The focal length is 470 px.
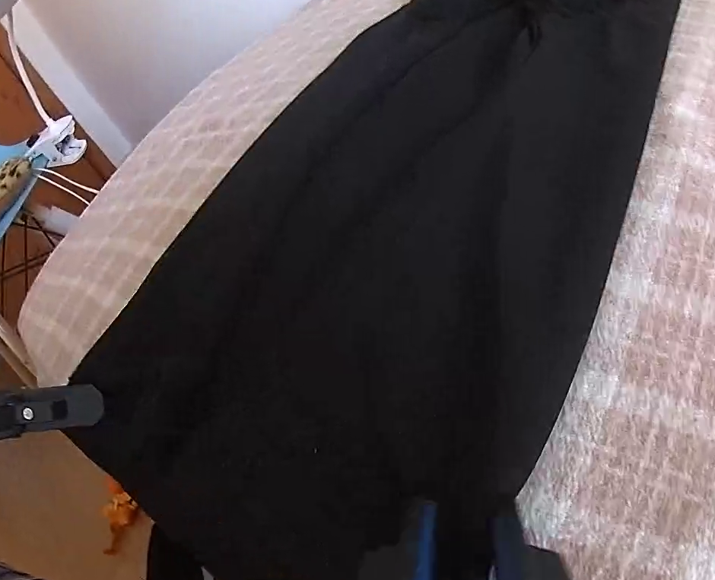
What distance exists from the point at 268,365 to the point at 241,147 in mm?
194

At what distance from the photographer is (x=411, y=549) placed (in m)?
0.084

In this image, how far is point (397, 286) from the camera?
164 mm

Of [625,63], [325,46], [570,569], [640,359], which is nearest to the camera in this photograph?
[570,569]

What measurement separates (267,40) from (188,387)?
0.518 m

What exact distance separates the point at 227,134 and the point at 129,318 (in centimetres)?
18.9

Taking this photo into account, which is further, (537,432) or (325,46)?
(325,46)

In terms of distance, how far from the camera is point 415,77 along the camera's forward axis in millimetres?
260

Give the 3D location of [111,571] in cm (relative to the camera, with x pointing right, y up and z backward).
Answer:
(-45.1, -43.6, -61.5)

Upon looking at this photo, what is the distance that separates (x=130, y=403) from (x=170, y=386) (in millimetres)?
22

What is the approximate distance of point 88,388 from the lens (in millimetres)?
179

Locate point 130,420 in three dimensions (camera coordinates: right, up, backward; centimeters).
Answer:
(-9.7, -4.9, -17.5)

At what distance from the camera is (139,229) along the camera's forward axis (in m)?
0.308

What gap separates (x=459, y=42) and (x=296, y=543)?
0.958 ft

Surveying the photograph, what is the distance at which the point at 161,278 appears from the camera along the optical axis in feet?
0.720

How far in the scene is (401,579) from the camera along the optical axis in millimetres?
75

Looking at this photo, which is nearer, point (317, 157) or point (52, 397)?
point (52, 397)

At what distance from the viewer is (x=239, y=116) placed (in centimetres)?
35.9

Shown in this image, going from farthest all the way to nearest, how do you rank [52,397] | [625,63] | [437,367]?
1. [625,63]
2. [52,397]
3. [437,367]

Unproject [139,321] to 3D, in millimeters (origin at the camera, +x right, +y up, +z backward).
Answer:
(-103, -10, -203)

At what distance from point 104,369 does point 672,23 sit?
373mm

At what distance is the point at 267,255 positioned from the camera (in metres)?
0.208

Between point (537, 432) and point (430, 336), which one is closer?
point (537, 432)
